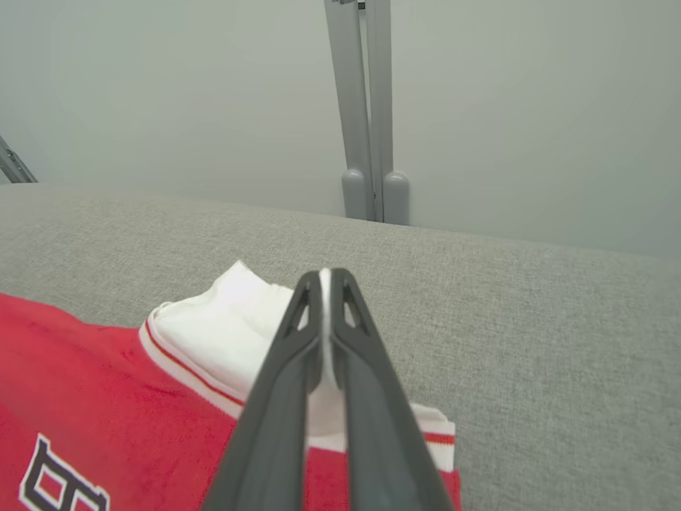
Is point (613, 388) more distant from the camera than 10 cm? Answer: yes
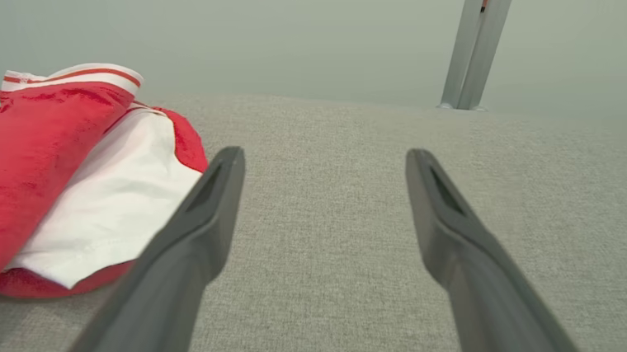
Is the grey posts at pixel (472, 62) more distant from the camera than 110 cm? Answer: no
